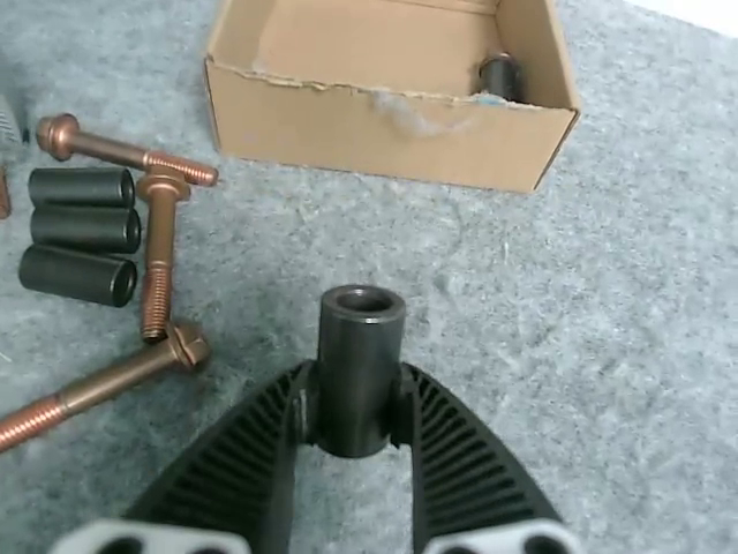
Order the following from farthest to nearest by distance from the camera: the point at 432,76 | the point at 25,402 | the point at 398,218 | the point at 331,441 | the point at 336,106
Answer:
the point at 432,76 → the point at 398,218 → the point at 336,106 → the point at 25,402 → the point at 331,441

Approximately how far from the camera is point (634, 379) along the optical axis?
0.209m

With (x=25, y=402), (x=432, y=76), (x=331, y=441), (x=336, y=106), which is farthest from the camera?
(x=432, y=76)

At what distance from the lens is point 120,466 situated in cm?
16.6

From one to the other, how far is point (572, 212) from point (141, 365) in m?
0.201

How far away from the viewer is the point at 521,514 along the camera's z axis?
0.266 ft

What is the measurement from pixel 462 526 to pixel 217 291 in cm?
15.2

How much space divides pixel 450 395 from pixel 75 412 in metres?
0.127

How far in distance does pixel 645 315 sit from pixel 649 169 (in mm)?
97

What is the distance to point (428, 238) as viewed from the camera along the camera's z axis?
0.235m

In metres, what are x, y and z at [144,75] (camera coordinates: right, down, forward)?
(-0.120, -0.102, 0.263)

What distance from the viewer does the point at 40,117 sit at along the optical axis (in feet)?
0.784

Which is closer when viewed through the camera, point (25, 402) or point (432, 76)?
point (25, 402)

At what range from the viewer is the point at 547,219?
25.1cm

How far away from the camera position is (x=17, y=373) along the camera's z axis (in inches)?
6.98

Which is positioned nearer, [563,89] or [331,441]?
[331,441]

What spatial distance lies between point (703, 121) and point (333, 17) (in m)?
0.230

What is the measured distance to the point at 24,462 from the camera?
0.163 metres

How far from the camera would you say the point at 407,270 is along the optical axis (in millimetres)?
223

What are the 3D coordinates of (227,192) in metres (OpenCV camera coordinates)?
(-0.069, -0.038, 0.232)

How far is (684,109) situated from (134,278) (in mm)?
317

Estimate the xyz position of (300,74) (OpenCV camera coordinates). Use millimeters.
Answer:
(-45, -109, 280)

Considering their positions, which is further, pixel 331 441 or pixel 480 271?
pixel 480 271
